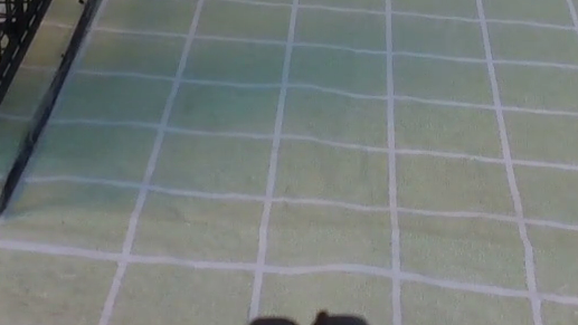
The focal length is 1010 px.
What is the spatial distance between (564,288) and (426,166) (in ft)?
0.264

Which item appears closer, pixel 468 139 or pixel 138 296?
pixel 138 296

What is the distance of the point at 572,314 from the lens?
0.359 meters

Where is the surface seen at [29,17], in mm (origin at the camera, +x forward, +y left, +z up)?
(419, 108, 61)

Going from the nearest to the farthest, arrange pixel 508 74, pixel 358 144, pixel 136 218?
pixel 136 218, pixel 358 144, pixel 508 74

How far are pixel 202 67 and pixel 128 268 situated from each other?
14.0cm

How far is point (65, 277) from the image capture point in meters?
0.355

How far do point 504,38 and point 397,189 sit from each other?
0.144m

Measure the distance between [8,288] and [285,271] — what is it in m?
0.097

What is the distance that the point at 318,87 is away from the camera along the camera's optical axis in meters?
0.467

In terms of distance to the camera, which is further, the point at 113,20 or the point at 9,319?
the point at 113,20

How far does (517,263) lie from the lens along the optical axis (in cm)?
37.9

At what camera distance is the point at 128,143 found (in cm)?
42.1

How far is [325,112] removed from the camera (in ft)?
1.477

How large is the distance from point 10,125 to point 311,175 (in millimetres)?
128

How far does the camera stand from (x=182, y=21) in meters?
0.508

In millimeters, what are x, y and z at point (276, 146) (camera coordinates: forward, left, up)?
(427, 5, 7)

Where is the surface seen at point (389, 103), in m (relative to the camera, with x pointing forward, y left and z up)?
(0.461, -0.046, 0.027)

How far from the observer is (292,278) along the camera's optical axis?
1.191 ft

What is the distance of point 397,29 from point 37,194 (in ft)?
0.700

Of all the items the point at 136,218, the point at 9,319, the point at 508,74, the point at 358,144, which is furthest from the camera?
the point at 508,74

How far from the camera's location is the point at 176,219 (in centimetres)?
38.4
